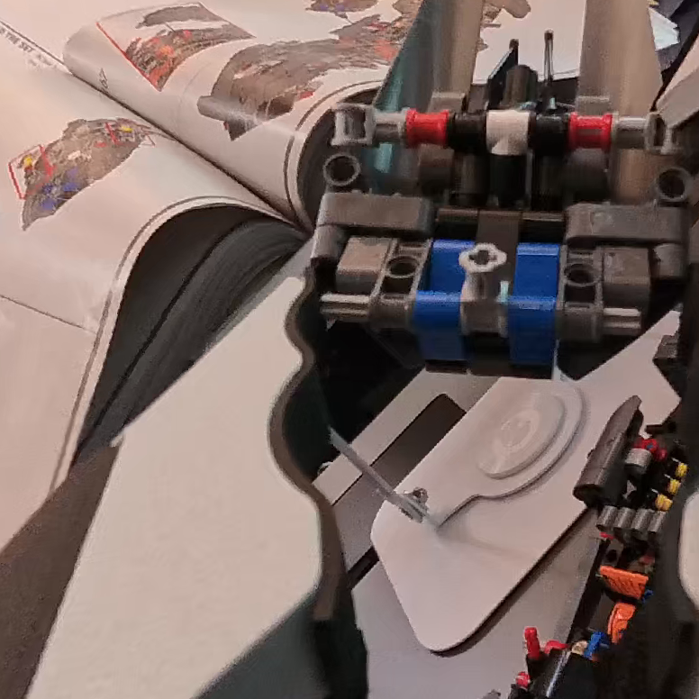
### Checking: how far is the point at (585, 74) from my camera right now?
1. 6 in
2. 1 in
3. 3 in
1

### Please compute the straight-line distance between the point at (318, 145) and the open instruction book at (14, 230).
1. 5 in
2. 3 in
1

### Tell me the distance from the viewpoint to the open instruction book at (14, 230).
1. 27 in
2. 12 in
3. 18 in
2

